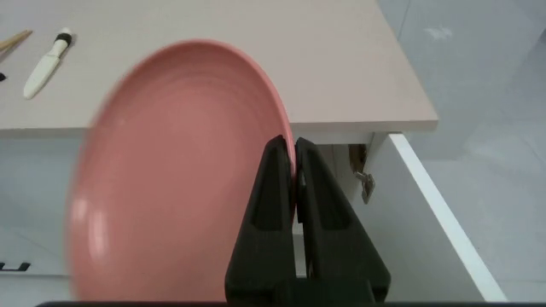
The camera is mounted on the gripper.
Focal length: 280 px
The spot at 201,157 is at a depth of 0.15 m.
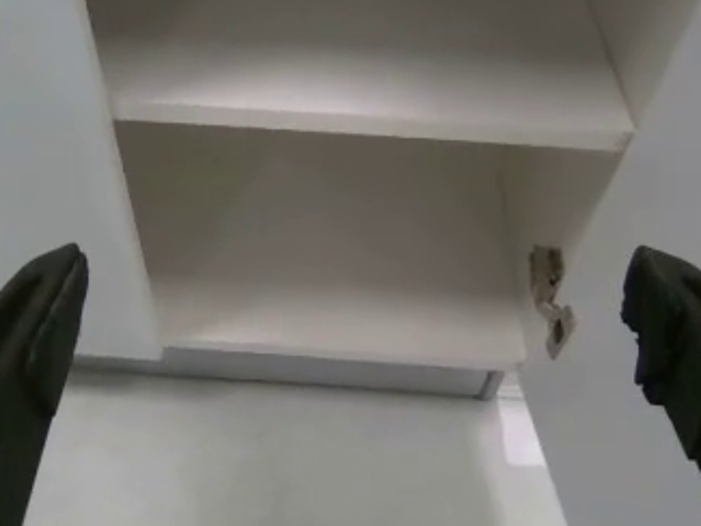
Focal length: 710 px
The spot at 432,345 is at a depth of 0.68 m.
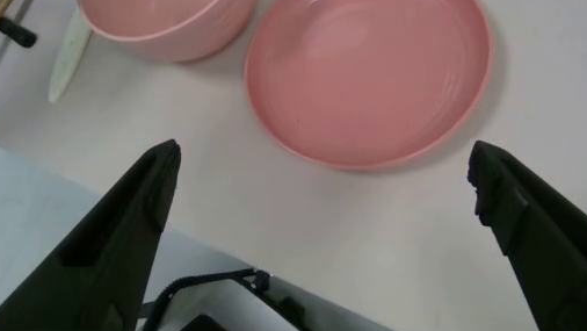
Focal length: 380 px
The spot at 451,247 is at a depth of 0.22 m.
